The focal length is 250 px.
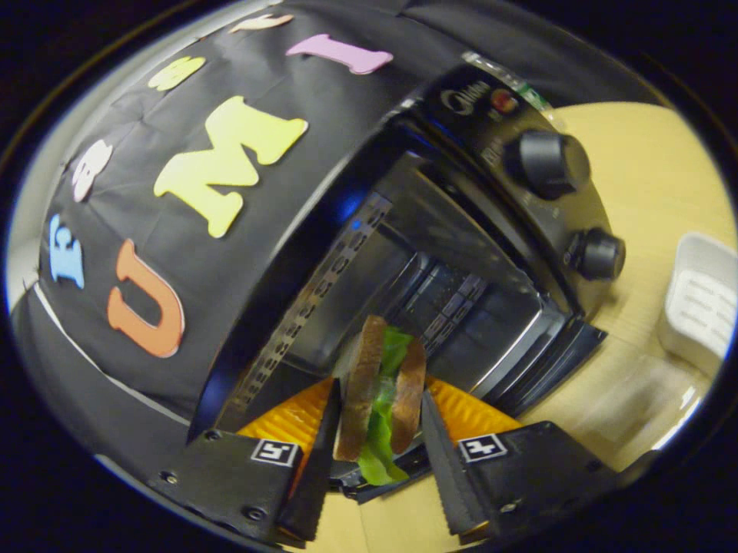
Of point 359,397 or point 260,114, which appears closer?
point 359,397

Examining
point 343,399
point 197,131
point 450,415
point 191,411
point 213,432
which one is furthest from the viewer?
point 191,411

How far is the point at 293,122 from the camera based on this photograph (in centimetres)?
43.2

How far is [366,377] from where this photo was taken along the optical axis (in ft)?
0.369

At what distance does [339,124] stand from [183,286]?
54.7 centimetres

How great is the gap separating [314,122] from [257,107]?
0.161m

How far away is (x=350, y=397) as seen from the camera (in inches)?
4.22

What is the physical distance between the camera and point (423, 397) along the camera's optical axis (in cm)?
11.1

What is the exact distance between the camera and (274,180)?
18.19 inches

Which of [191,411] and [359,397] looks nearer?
[359,397]

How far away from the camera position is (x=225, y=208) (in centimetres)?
45.4

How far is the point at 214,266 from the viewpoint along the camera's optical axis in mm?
465

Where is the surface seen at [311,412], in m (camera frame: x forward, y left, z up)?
(0.094, 0.026, -0.069)

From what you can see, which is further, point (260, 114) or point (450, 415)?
point (260, 114)

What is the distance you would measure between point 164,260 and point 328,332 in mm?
435

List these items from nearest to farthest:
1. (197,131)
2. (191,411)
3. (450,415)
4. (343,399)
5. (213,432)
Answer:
(213,432), (450,415), (343,399), (197,131), (191,411)

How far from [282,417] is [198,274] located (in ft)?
1.685

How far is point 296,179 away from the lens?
0.468 m

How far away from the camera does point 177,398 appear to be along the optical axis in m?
0.540

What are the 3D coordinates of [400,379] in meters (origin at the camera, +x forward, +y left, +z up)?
(0.118, -0.017, -0.060)

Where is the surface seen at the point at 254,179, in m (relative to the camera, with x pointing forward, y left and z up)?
(0.454, 0.244, 0.237)

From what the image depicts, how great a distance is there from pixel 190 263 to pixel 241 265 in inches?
5.30
